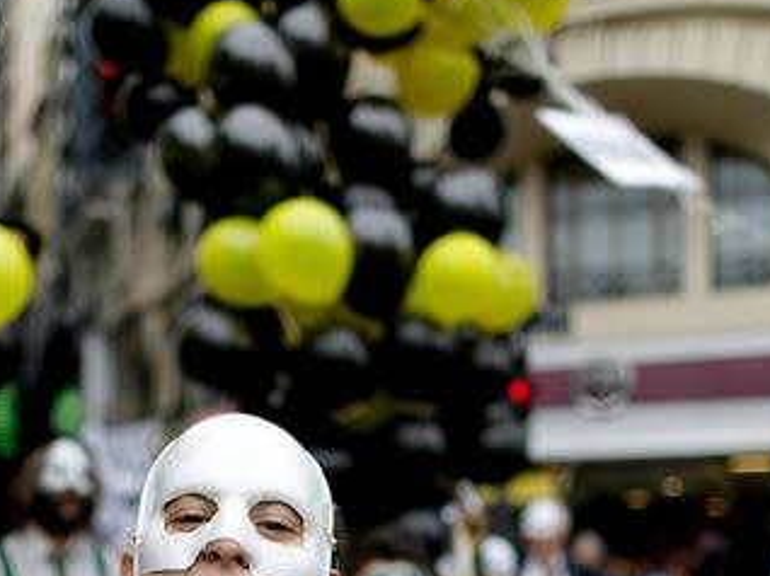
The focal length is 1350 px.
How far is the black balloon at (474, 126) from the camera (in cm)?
650.2
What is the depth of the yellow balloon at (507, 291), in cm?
604.3
